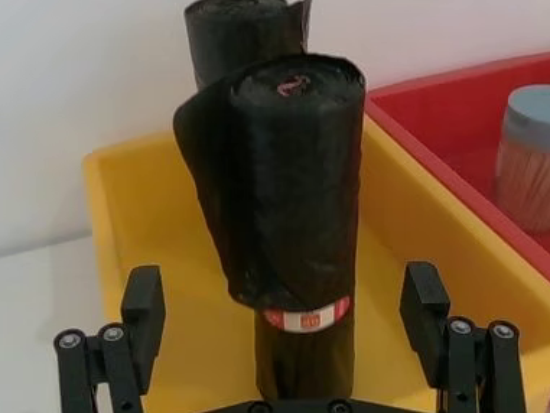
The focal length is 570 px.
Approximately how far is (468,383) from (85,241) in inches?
12.85

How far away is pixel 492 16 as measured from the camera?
0.46 metres

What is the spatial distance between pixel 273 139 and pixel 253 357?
0.588 ft

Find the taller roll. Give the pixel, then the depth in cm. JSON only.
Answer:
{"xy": [240, 28], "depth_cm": 26.8}

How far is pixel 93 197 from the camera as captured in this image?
0.34 metres

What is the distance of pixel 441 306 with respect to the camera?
157mm

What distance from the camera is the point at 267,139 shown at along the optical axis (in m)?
0.18

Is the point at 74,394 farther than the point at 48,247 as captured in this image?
No

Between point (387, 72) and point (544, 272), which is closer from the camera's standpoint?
point (544, 272)

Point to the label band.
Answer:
(308, 318)

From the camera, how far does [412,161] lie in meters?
0.35

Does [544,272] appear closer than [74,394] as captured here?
No

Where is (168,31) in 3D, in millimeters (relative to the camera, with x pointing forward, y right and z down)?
(370, -69, -113)

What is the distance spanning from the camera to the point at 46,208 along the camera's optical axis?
0.40 metres

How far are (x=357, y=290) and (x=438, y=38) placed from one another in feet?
0.73

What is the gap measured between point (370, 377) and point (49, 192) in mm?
248

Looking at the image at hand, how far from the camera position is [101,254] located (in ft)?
0.96

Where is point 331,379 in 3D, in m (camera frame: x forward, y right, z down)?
(0.251, 0.025, 0.077)

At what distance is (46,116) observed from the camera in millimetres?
365
